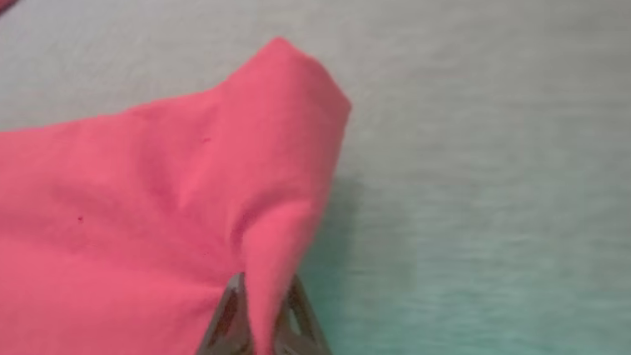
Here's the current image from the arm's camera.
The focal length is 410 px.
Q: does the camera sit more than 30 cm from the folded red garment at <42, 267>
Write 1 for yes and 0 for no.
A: 0
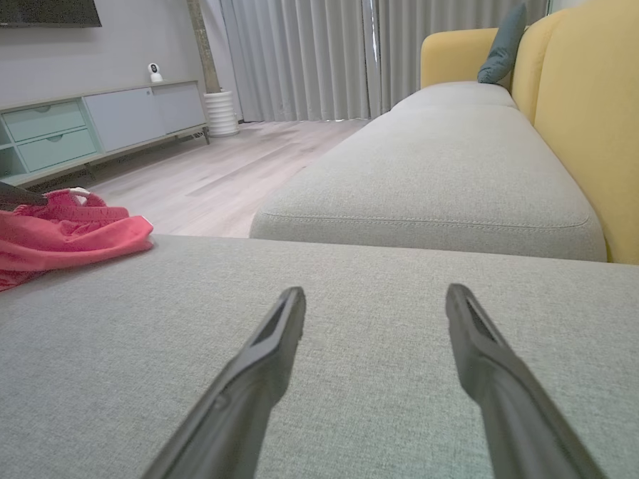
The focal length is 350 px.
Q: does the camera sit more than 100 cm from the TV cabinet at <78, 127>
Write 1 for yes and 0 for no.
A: 1
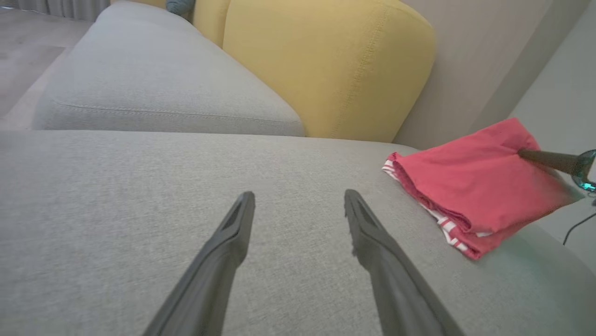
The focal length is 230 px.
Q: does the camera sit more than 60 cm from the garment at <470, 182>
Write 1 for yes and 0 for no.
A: 0
